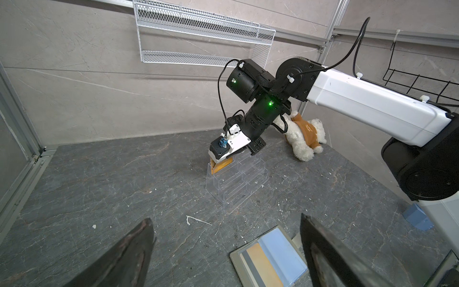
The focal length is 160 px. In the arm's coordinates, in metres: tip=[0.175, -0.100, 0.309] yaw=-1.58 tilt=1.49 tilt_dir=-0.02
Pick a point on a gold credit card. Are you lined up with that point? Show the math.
Gold credit card: at (263, 263)
Where the gripper would land if lowered vertically: below the image
Offset right in the image ≈ 0.115 m
Offset up in the image ≈ 0.106 m
Image right, in the arm's axes = (cos(yaw), sin(yaw)) = (cos(-1.58), sin(-1.58)) = (-0.009, -1.000)
Image up, in the arm's axes = (-sin(yaw), cos(yaw)) = (1.000, -0.009)
Move = offset right · image right + offset up · image up = 0.115 · (-0.009, -1.000) + 0.106 · (1.000, -0.009) = (0.105, -0.116) m
Goal = tip + move = (0.175, -0.100) + (0.105, -0.116) = (0.280, -0.216) m
Distance to move = √(0.105² + (-0.116)²) = 0.156 m
Lined up (within 0.02 m)? 0.156 ≥ 0.02, so no
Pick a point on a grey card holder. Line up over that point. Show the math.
Grey card holder: at (236, 258)
Where the gripper would land if lowered vertically: below the image
Offset right in the image ≈ 0.057 m
Offset up in the image ≈ 0.113 m
Image right, in the arm's axes = (cos(yaw), sin(yaw)) = (cos(-1.58), sin(-1.58)) = (-0.009, -1.000)
Image up, in the arm's axes = (-sin(yaw), cos(yaw)) = (1.000, -0.009)
Move = offset right · image right + offset up · image up = 0.057 · (-0.009, -1.000) + 0.113 · (1.000, -0.009) = (0.112, -0.058) m
Goal = tip + move = (0.175, -0.100) + (0.112, -0.058) = (0.287, -0.158) m
Distance to move = √(0.112² + (-0.058)²) = 0.126 m
Lined up before moving (within 0.02 m)? 0.126 ≥ 0.02, so no
